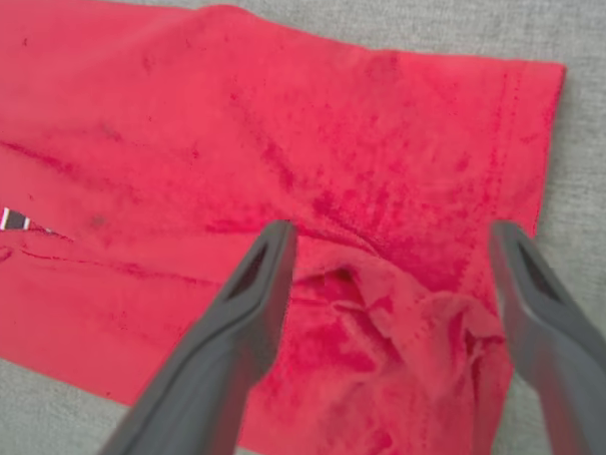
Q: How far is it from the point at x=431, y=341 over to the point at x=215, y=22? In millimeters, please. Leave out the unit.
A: 133
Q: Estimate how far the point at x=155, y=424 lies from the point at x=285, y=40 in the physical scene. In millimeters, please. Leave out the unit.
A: 133
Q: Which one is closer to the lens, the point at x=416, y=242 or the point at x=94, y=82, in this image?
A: point at x=416, y=242
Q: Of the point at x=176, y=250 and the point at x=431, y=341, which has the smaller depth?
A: point at x=431, y=341
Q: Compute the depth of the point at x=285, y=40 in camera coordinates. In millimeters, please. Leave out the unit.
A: 167
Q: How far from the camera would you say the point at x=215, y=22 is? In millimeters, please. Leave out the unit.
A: 180
